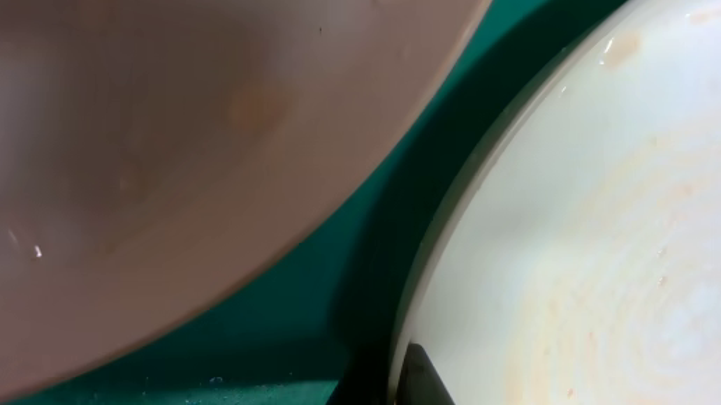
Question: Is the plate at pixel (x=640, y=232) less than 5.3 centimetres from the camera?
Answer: no

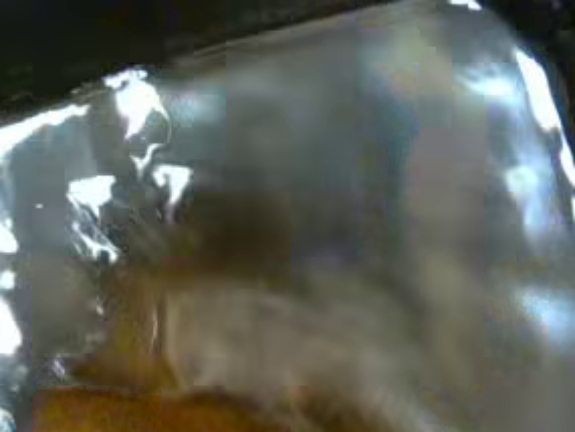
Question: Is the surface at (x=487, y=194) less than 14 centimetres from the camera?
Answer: yes

